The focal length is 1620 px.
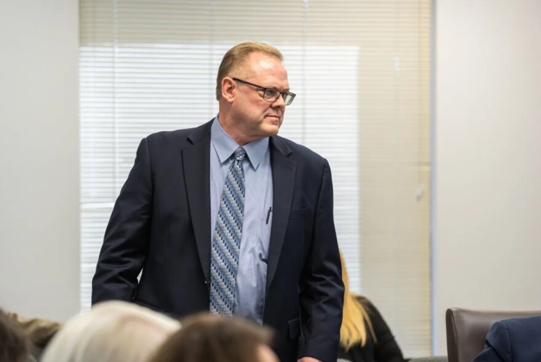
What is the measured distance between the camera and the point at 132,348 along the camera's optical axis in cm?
212

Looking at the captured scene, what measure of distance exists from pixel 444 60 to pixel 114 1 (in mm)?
1776

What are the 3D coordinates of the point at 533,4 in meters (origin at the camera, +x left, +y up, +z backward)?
(-1.43, 0.96, -8.77)

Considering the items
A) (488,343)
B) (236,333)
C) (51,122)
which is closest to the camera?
(236,333)

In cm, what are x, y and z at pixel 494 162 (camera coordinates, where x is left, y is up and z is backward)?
(-121, 10, -873)

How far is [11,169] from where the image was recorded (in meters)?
8.12

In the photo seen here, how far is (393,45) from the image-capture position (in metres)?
8.73

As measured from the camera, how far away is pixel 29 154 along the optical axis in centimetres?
814

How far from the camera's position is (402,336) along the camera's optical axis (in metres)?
8.83

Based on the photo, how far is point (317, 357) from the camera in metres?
5.30

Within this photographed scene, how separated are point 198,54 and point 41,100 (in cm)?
89

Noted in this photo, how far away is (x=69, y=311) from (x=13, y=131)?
968 mm

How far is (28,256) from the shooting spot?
819 cm

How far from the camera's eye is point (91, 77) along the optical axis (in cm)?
838

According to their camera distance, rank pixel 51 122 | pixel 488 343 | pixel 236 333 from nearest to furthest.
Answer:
pixel 236 333 < pixel 488 343 < pixel 51 122

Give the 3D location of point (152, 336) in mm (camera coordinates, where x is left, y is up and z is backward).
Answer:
(159, -208, -2170)

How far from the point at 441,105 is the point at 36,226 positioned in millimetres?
2229

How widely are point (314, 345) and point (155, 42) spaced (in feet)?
11.3

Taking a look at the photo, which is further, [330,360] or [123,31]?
[123,31]

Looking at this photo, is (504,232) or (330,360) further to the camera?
(504,232)

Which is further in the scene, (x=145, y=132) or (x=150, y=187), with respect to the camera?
(x=145, y=132)

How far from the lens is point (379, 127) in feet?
28.7

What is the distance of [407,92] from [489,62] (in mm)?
462
